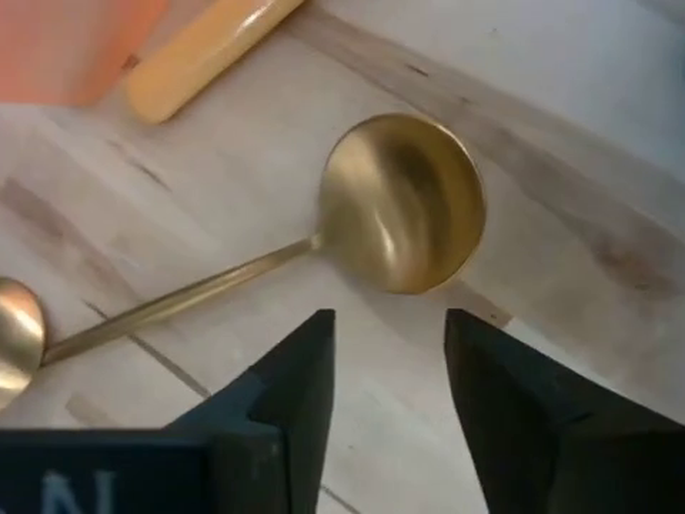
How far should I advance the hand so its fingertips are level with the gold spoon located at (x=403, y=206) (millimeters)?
20 millimeters
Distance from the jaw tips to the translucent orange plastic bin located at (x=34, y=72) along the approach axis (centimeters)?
6.7 centimeters
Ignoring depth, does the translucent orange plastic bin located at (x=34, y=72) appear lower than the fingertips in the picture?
no
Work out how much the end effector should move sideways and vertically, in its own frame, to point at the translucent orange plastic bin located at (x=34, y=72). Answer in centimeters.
left: 11.7 centimeters, then up: 5.8 centimeters
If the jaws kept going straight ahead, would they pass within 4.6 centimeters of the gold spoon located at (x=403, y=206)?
yes
